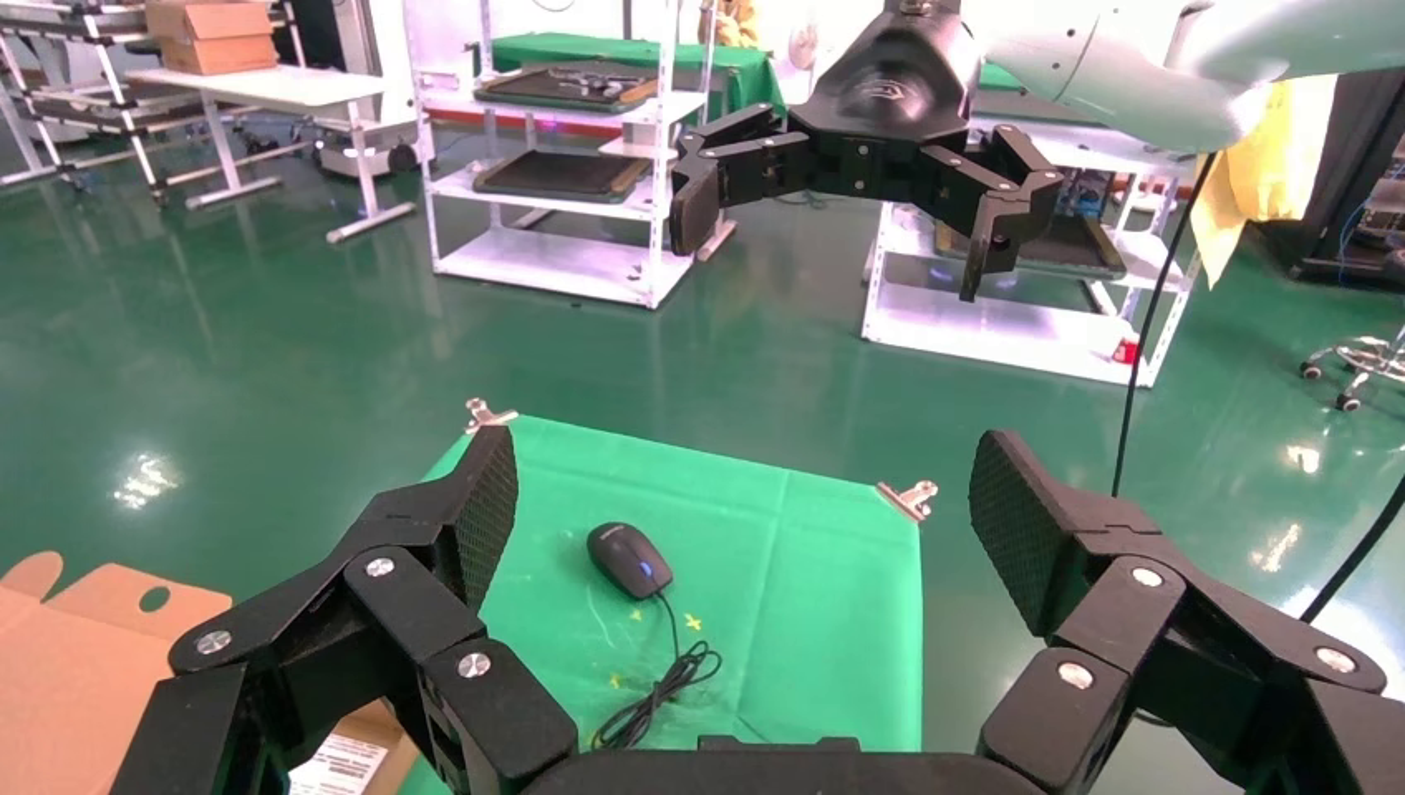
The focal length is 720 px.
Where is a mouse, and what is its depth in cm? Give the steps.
Location: (627, 555)
Endpoints: (608, 578), (647, 540)
Size in pixels = √((647 − 608)² + (578 − 540)²) = 54 px
Real size ≈ 5.4 cm
Distance = focal length × real size ÷ size in pixels = 720 × 5.4 ÷ 54 = 72.0 cm
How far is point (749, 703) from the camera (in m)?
0.636
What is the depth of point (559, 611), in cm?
70.9
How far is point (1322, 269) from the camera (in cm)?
299.5
